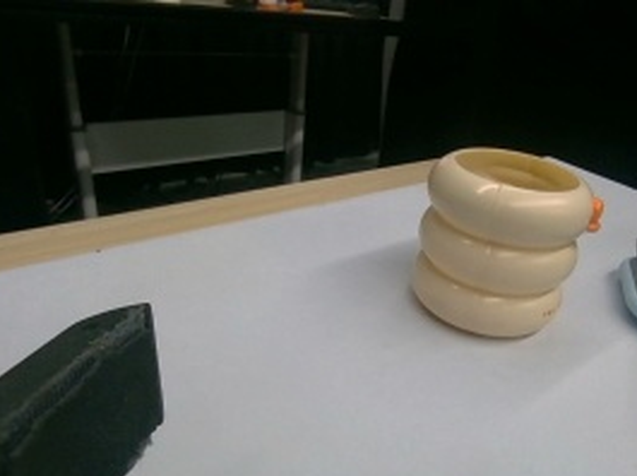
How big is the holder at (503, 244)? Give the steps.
Physical size ≈ 12.5 cm
Opposite edges: (491, 335), (522, 155)
Size in pixels = √((522 − 491)² + (335 − 155)²) = 183 px
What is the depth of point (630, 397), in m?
0.308
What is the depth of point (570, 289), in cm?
41.4
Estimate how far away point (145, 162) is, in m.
1.619
